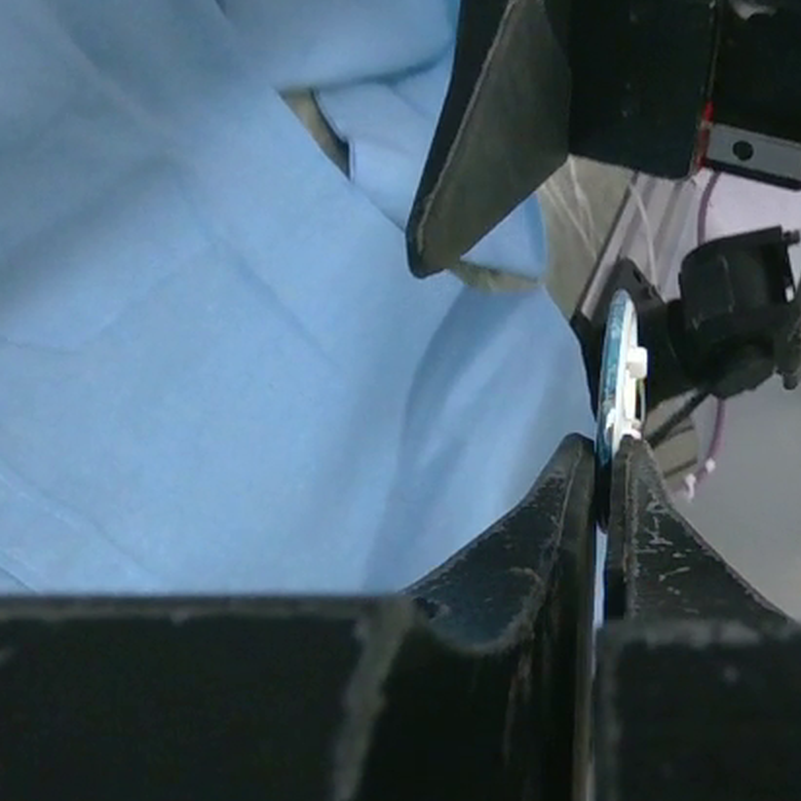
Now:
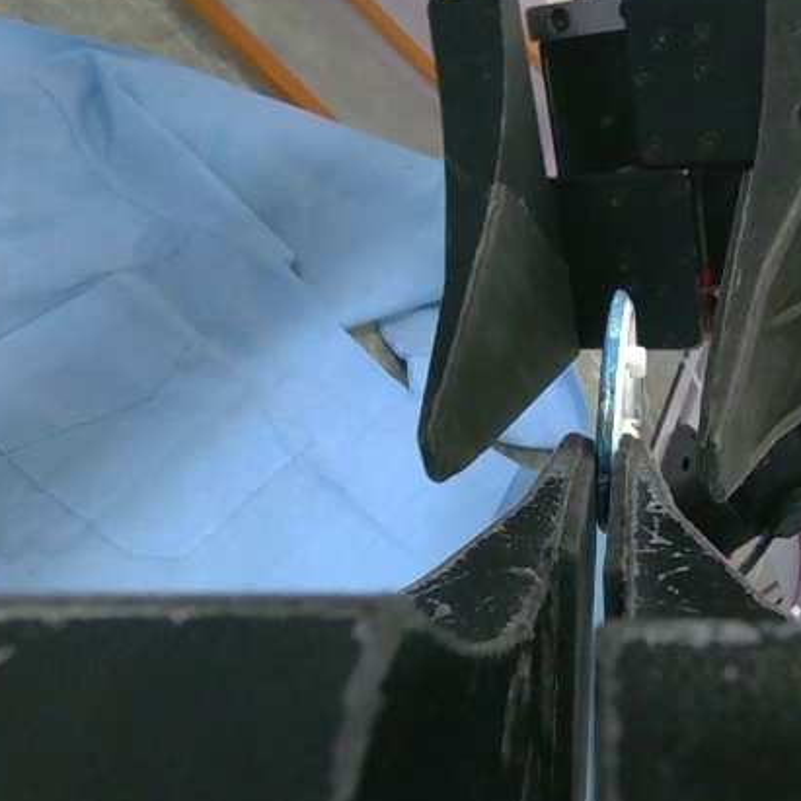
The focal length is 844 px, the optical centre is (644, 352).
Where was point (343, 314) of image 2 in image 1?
[277, 74]
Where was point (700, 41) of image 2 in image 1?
moved
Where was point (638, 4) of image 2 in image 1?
moved
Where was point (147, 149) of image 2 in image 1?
out of view
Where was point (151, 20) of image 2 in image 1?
out of view
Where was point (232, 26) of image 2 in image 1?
out of view
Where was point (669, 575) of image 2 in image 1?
on the gripper
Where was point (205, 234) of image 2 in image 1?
out of view
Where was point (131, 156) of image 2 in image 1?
out of view
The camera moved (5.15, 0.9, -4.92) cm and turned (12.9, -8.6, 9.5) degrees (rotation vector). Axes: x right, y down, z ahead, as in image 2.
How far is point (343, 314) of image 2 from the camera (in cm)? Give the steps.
Match in image 1: (277, 74)
Lens distortion: small
With the camera's turn undone = (277, 74) rotated by (-12.9, 8.6, -9.5) degrees = (408, 329)
Shift in x = 408 - 343 = 65 px
Pixels from centre = 408 - 644 = -236 px
Depth = (focal length * move right - pixels from centre * move ahead) / shift = (844 * 5.15 - (-236) * (-4.92)) / 65 = (4346.6 - 1161.12) / 65 = 3185.48 / 65 = 49.0 cm
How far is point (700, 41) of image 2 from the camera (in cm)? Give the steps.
Match in image 1: it moved, so can't triangulate
Depth by eye ~ 20.0 cm
